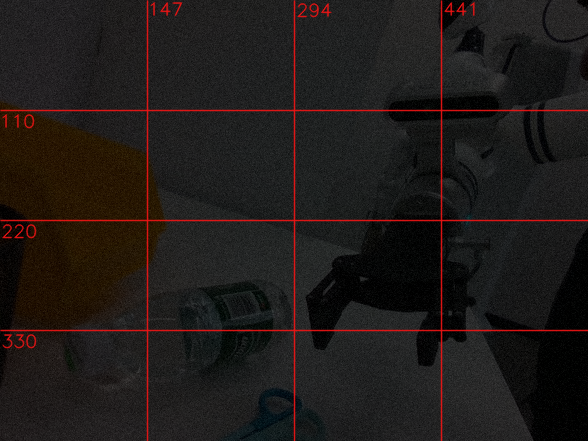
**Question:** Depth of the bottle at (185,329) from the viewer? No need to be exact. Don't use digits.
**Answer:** Thirty-eight centimetres

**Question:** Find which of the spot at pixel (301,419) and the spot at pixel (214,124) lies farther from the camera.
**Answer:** The spot at pixel (214,124)

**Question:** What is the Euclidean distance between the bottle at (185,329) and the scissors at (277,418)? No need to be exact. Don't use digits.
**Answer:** Nine centimetres

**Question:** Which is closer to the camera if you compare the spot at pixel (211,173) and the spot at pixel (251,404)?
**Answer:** The spot at pixel (251,404)

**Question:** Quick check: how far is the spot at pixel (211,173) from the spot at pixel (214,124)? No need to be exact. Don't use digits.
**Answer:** Seven centimetres

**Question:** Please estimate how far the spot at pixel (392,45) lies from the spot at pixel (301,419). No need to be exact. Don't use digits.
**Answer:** Two hundred thirty-seven centimetres

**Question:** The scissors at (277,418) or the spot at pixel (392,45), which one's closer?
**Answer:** The scissors at (277,418)

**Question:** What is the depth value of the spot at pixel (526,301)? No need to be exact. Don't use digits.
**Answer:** Two hundred seventy-six centimetres

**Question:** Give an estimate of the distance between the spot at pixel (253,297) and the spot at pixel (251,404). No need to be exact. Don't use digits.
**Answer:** Eight centimetres

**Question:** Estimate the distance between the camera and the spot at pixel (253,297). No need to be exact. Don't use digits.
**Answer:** Forty-four centimetres

